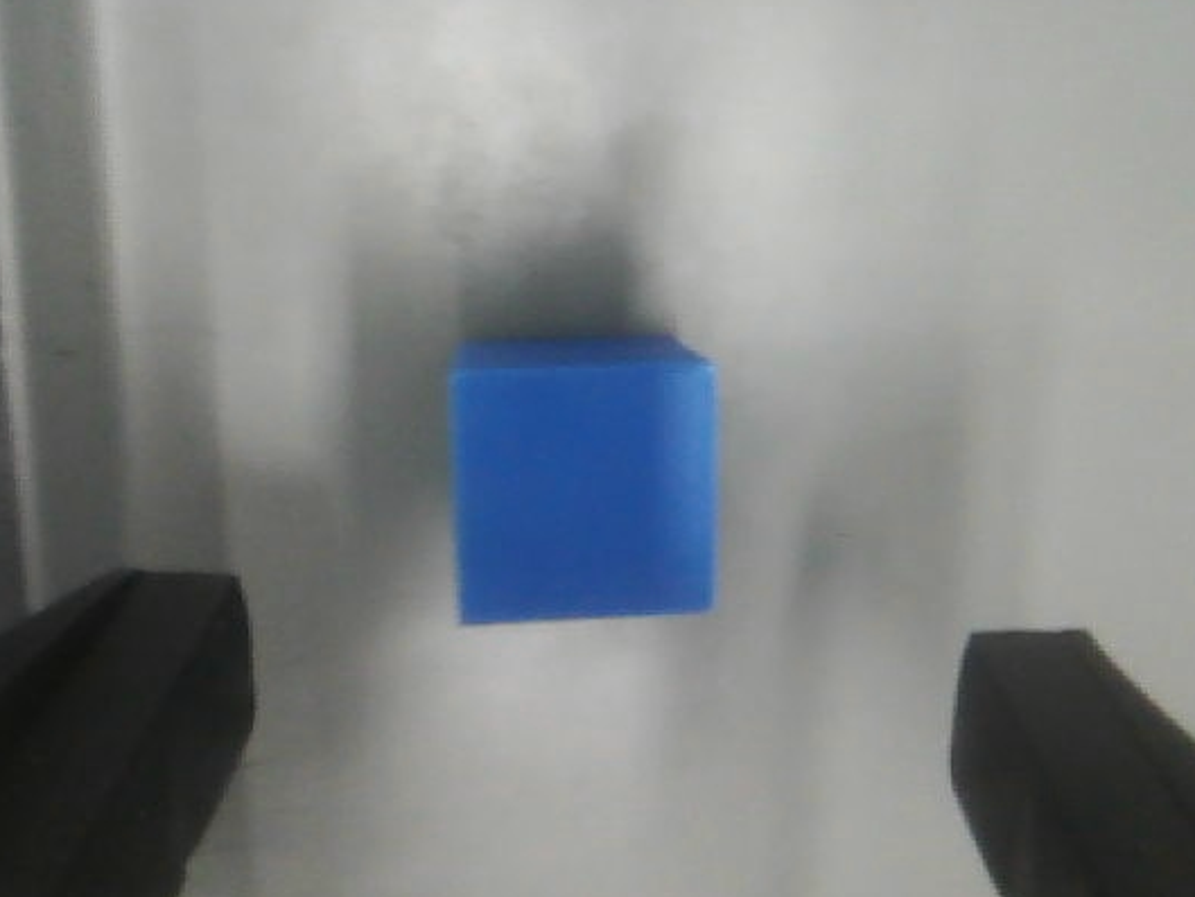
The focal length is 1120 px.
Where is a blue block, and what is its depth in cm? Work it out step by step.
Pixel: (586, 441)
Edges: (454, 483), (714, 475)
Apparent span = √((714 − 454)² + (483 − 475)²) = 260 px
Physical span ≈ 3.4 cm
Depth = focal length × physical span ÷ apparent span = 1120 × 3.4 ÷ 260 = 14.6 cm
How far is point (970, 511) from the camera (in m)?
0.196
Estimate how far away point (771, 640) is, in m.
0.195
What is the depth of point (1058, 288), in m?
0.191
